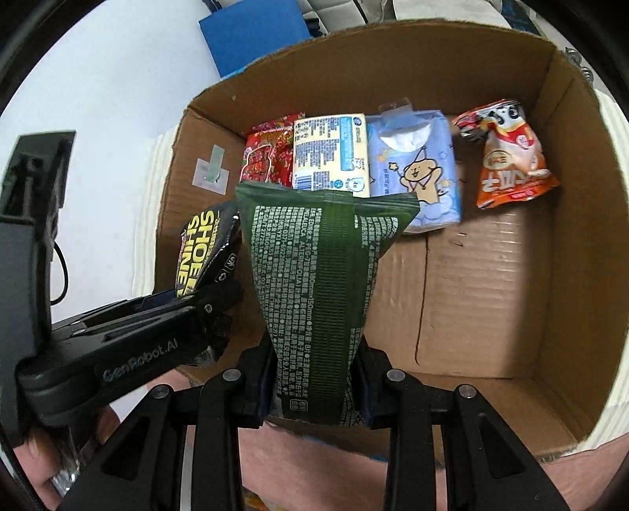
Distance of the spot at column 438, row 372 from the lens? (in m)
About 0.171 m.
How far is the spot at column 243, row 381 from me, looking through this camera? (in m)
0.074 m.
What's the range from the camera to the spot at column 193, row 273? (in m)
About 0.137 m.
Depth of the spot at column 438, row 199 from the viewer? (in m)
About 0.147 m.
